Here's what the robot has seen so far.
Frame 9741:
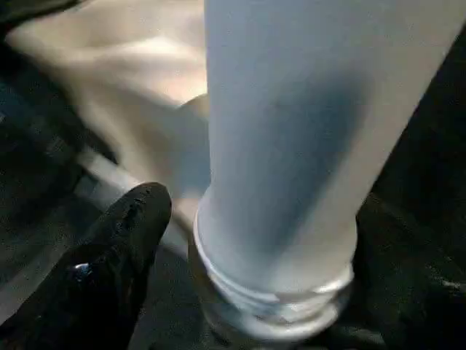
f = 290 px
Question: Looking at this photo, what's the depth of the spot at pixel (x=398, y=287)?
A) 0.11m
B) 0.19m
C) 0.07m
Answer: C)

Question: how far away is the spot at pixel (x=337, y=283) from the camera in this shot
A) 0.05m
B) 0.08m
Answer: B)

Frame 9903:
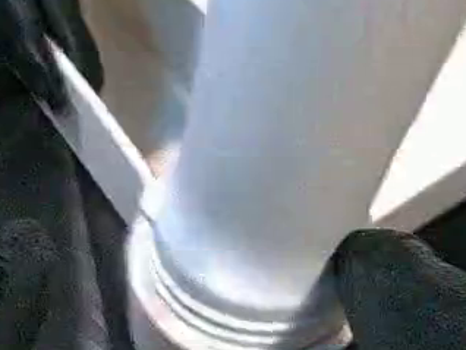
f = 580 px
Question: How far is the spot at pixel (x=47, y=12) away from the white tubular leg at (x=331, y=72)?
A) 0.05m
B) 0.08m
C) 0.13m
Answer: C)

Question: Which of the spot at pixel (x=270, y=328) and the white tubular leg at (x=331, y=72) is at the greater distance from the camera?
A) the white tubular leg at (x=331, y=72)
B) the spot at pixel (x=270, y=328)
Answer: B)

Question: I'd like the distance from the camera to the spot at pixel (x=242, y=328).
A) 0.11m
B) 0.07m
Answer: A)

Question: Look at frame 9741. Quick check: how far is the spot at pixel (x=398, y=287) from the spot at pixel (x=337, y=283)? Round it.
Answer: 0.02m

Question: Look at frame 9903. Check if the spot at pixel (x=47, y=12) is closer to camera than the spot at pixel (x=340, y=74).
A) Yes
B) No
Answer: B)

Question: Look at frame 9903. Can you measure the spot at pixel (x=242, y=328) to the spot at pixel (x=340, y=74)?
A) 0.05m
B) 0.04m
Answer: A)

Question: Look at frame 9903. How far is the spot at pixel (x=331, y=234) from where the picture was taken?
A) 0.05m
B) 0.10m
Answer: B)

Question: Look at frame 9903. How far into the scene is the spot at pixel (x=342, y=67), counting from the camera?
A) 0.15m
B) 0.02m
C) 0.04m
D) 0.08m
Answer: D)

